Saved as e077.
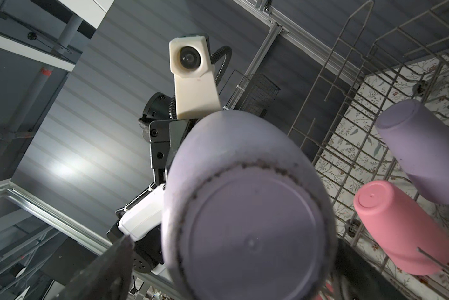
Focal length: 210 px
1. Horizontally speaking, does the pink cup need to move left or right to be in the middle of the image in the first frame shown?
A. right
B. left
B. left
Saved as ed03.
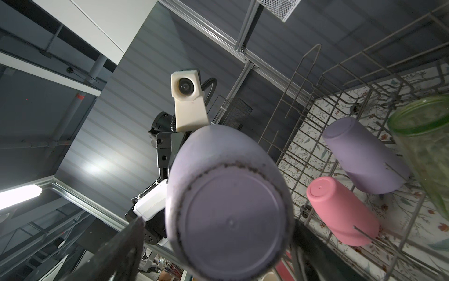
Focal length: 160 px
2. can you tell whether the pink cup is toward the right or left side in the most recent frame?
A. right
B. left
A. right
